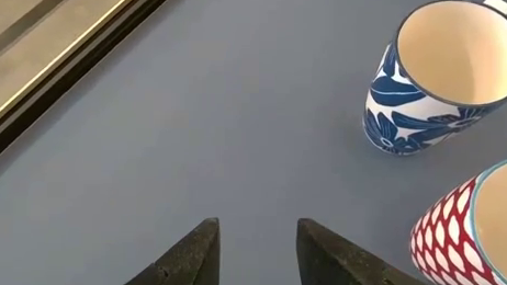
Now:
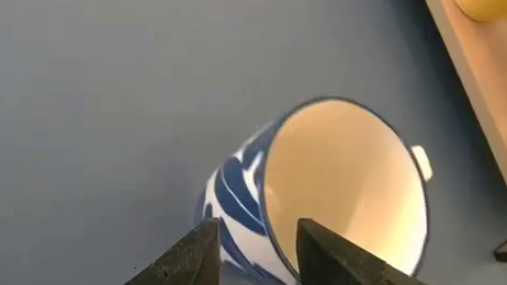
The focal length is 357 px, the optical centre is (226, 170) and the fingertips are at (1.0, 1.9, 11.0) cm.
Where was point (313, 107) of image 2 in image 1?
[415, 16]
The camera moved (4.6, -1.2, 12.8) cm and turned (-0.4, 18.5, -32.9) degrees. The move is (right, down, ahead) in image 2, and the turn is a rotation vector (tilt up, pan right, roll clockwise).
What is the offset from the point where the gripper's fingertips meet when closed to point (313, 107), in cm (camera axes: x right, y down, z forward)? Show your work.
Match in image 1: (415, 16)
Lens distortion: small, but there's too little parallax to triangulate reliably
Depth by eye: about 14.0 cm
Right of the camera = (x - centre x) * depth / focal length = (313 - 226) * 14.0 / 357 = 3.4 cm
Down from the camera = (y - centre y) * depth / focal length = (107 - 170) * 14.0 / 357 = -2.5 cm
From the fingertips = (right, down, depth) - fingertips = (3.4, -2.5, 14.0) - (1.0, 1.9, 11.0) = (2.4, -4.4, 3.0) cm
Between the fingers? no
